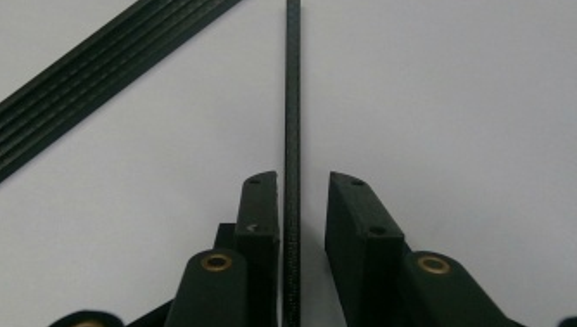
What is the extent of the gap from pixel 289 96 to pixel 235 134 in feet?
0.083

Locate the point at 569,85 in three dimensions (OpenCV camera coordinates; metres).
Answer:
(0.104, -0.029, 0.147)

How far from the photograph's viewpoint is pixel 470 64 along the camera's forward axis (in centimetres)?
15.2

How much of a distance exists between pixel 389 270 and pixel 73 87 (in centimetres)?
13.8

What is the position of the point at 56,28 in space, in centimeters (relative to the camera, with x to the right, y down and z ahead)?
(-10.6, -6.2, 16.6)

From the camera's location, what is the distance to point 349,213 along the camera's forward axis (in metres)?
0.079

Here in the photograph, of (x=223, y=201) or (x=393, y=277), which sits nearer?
(x=393, y=277)

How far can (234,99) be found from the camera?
146mm

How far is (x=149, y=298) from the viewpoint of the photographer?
0.112 metres

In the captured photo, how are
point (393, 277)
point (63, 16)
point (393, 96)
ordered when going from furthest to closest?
point (63, 16)
point (393, 96)
point (393, 277)

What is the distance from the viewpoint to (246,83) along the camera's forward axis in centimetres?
14.9

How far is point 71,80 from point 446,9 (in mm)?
160

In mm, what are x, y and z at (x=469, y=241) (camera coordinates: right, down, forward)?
(56, 24, 119)

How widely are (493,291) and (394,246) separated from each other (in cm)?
6.2

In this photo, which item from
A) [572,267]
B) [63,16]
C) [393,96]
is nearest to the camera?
[572,267]

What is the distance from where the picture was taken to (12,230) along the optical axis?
12.2 centimetres

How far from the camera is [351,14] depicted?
16.6cm

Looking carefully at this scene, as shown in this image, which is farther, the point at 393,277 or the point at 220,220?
the point at 220,220

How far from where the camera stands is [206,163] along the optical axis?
13.3 centimetres

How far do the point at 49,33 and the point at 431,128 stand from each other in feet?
0.553

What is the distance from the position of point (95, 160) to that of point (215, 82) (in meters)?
0.054

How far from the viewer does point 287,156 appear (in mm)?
132

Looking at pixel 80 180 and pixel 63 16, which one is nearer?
pixel 80 180
